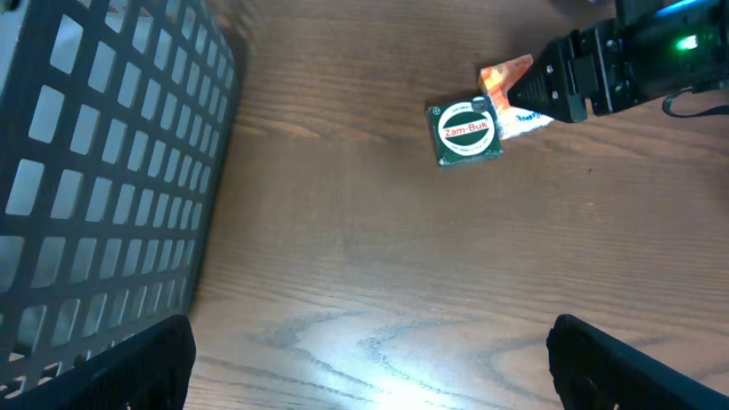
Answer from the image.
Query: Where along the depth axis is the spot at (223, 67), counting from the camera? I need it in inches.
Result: Approx. 13.9 inches.
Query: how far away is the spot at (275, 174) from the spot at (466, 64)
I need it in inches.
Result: Approx. 9.6 inches.
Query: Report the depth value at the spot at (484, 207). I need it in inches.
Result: Approx. 15.3 inches.
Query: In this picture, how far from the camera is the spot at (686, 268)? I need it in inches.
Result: Approx. 14.4 inches.
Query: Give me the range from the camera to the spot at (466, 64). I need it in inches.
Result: Approx. 16.1 inches.
